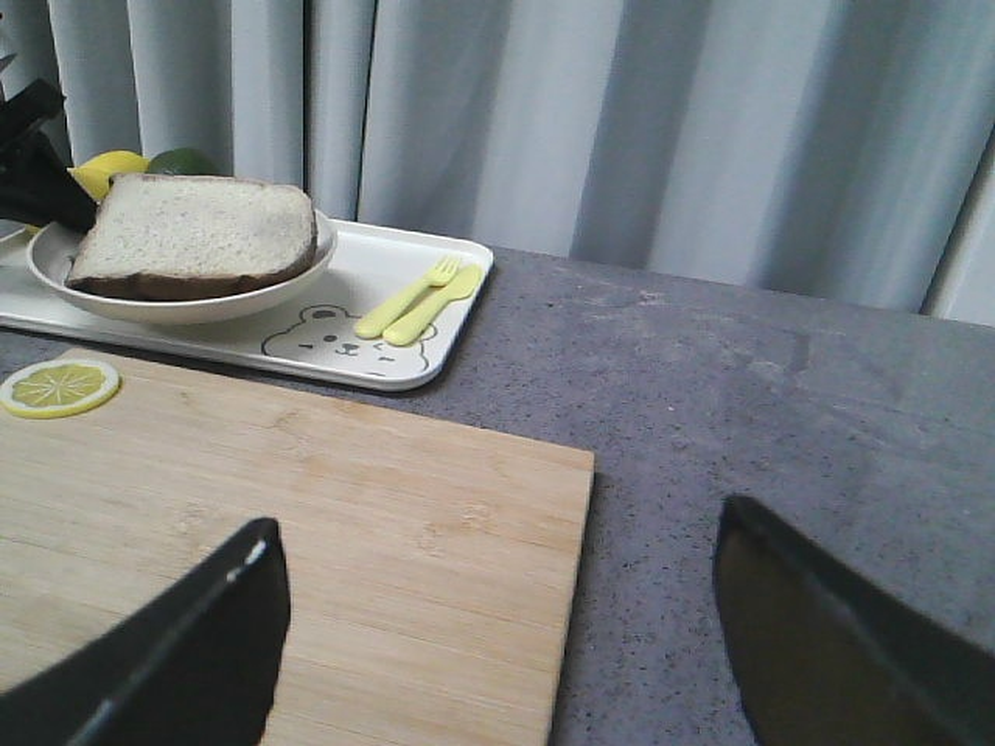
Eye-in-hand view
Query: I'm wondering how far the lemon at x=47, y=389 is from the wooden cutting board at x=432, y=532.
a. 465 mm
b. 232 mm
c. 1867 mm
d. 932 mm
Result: b
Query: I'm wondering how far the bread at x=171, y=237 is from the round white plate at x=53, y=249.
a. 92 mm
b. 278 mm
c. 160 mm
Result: a
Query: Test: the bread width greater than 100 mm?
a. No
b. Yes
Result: b
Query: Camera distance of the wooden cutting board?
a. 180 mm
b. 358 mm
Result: b
